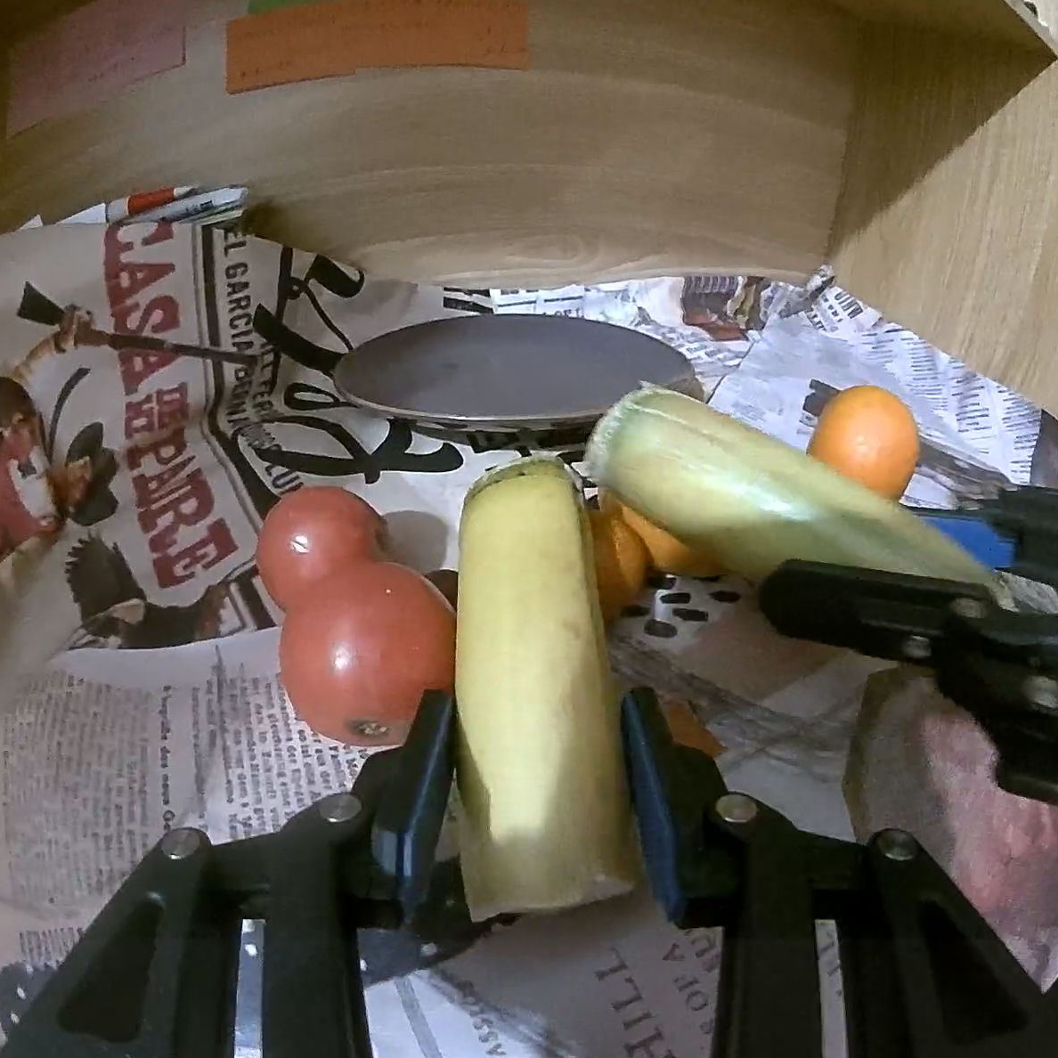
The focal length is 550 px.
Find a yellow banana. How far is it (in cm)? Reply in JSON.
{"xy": [532, 678], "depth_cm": 10.6}
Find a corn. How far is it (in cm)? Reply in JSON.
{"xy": [758, 500], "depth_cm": 11.8}
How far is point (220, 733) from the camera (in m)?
0.132
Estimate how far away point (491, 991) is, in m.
0.090
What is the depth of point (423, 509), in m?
0.215
